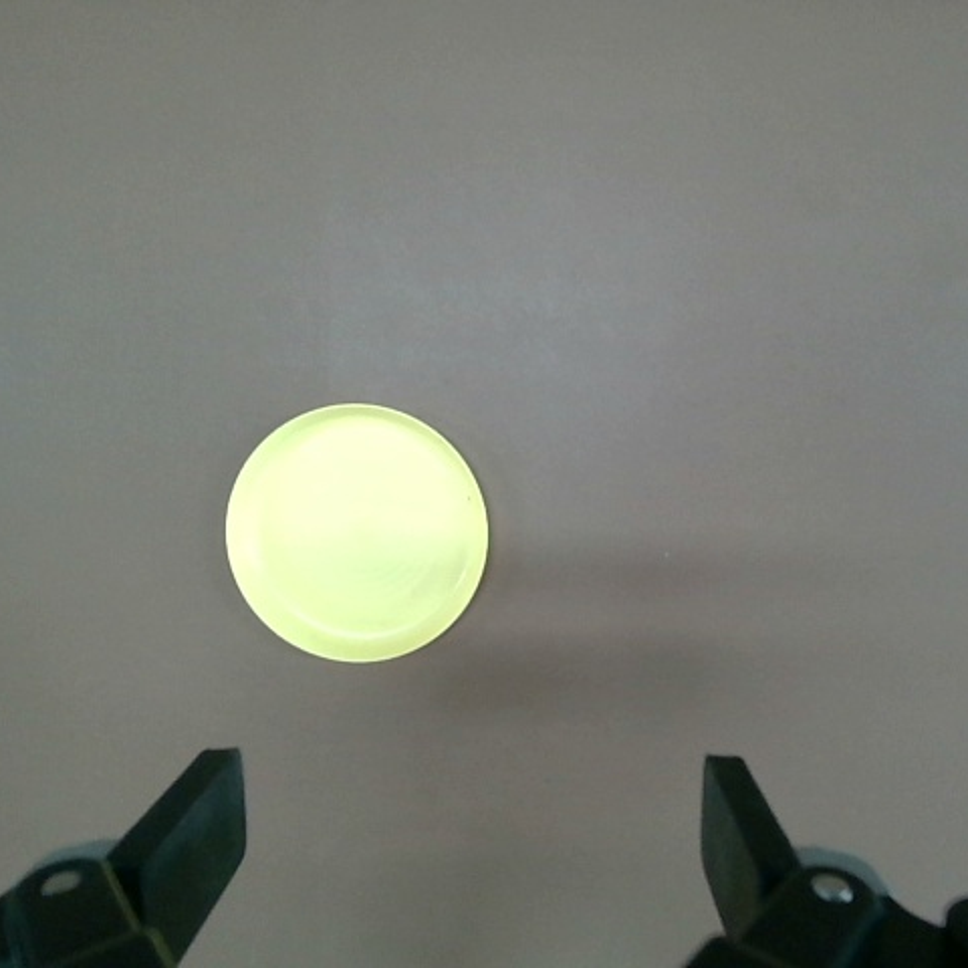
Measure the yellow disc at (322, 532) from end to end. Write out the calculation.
Real size ≈ 18.6 cm
Endpoints: (226, 532), (487, 532)
Size in the image = 487 - 226 = 261 px
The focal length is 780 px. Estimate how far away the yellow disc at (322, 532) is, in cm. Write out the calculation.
Depth = focal length × real size / size in the image = 780 × 18.6 / 261 = 55.6 cm
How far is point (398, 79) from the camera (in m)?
0.545
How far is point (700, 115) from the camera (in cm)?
55.0
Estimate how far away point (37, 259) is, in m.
0.551
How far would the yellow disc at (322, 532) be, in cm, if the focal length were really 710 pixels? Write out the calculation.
Depth = focal length × real size / size in the image = 710 × 18.6 / 261 = 50.6 cm
